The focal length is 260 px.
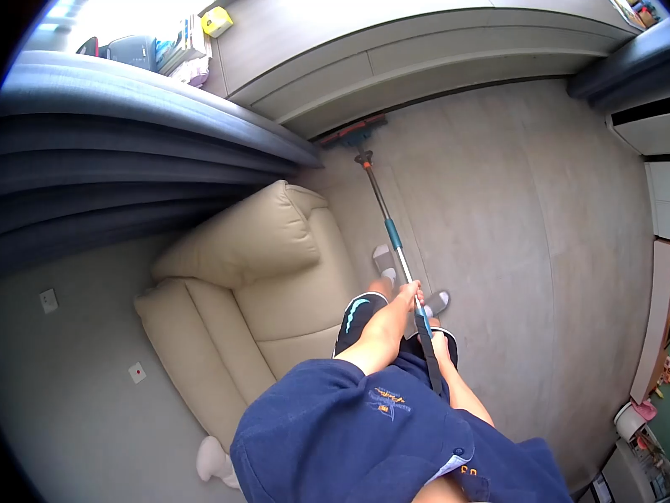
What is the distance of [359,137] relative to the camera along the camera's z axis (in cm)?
122.0

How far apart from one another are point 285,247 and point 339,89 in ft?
2.16

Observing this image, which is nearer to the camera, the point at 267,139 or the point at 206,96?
the point at 206,96

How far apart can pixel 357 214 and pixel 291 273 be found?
504 mm

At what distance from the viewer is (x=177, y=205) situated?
1127 mm

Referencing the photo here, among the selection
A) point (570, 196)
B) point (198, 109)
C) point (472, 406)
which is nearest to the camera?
point (472, 406)

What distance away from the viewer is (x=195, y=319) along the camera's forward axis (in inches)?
46.81

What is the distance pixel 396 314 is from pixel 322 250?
0.61 meters

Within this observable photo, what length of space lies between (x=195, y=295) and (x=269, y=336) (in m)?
0.46

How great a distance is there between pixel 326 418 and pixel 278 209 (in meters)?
0.82

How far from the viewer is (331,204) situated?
1.45 metres

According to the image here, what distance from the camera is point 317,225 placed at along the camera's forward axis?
3.718 feet

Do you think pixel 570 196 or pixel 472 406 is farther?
pixel 570 196

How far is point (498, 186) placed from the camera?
120.6 cm

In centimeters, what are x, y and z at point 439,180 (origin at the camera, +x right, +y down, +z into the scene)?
(56.3, -39.6, 129.6)

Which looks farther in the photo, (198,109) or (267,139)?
(267,139)

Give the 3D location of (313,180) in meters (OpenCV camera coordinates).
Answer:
(-0.124, -0.401, 1.425)

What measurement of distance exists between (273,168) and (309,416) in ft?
3.49

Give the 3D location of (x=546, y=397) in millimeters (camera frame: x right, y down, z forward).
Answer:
(1793, 1263, 1376)

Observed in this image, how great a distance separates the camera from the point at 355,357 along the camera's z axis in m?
0.34

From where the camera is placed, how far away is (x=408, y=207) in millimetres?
1368

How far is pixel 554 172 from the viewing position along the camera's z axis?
1101 mm

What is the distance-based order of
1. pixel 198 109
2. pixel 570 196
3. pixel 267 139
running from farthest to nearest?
pixel 570 196, pixel 267 139, pixel 198 109
